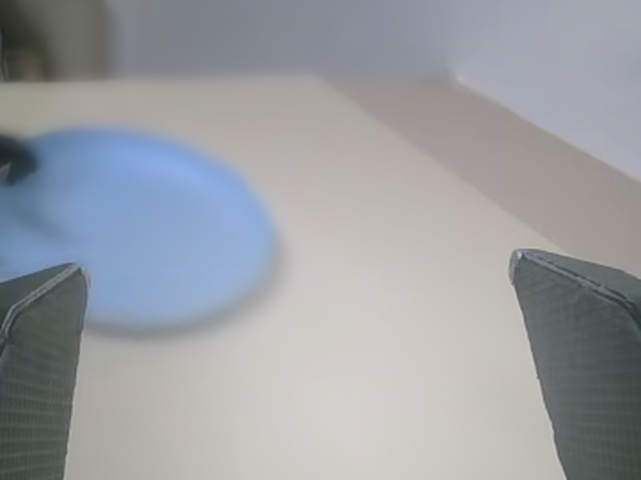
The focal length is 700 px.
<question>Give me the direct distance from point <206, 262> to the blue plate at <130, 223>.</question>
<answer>6.3 centimetres</answer>
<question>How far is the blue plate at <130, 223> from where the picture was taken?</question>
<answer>45.5 centimetres</answer>
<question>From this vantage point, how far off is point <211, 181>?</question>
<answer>50.9 centimetres</answer>
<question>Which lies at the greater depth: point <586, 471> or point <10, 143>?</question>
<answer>point <10, 143></answer>
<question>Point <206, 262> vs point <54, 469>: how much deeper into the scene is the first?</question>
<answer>35.4 centimetres</answer>
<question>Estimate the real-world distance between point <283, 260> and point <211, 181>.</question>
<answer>8.7 centimetres</answer>
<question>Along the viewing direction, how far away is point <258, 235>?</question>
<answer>46.9 centimetres</answer>
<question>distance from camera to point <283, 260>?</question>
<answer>47.0 centimetres</answer>
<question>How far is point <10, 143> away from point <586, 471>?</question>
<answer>41.4 centimetres</answer>
